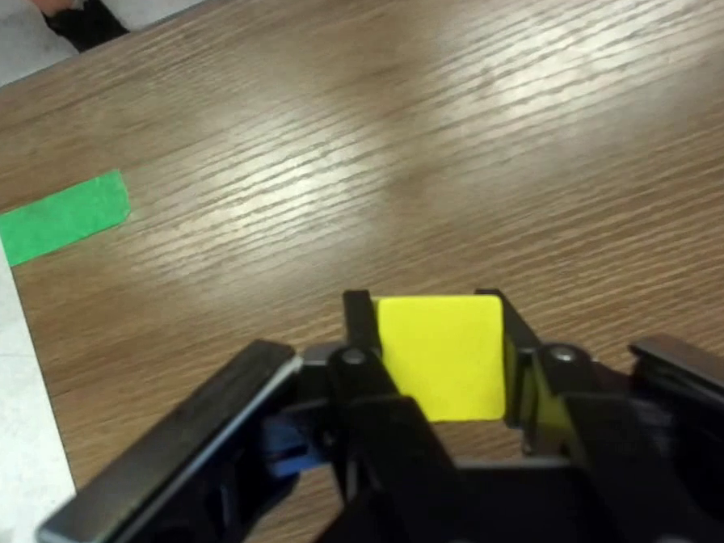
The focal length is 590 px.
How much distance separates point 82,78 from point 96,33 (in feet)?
3.062

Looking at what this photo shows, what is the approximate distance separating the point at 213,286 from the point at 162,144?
0.220 ft

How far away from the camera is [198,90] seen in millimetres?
257

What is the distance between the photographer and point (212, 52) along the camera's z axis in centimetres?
25.8

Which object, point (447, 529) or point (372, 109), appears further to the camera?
point (372, 109)

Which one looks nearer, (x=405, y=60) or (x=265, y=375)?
(x=265, y=375)

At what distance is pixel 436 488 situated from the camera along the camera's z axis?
0.082 m

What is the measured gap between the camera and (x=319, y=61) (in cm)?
25.7

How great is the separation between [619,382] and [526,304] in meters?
0.113

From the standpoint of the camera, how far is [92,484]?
0.290 feet

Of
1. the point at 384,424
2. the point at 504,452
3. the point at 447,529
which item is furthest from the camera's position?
the point at 504,452

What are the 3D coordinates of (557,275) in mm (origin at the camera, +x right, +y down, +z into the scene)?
(78, 1, 243)

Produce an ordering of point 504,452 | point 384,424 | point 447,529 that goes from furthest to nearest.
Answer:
point 504,452 → point 384,424 → point 447,529

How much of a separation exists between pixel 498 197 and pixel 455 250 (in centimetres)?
2.8

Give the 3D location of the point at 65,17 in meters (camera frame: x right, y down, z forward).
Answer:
(-0.518, -0.444, 1.005)

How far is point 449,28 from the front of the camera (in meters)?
0.258

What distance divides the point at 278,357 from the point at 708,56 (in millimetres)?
232

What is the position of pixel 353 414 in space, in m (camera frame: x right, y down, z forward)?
(-0.002, 0.024, 0.101)

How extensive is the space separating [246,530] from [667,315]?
19.3cm

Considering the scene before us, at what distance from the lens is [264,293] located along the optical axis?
246 mm

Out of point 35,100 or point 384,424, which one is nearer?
point 384,424

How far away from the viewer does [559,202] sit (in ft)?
0.812

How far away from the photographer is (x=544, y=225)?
0.810ft
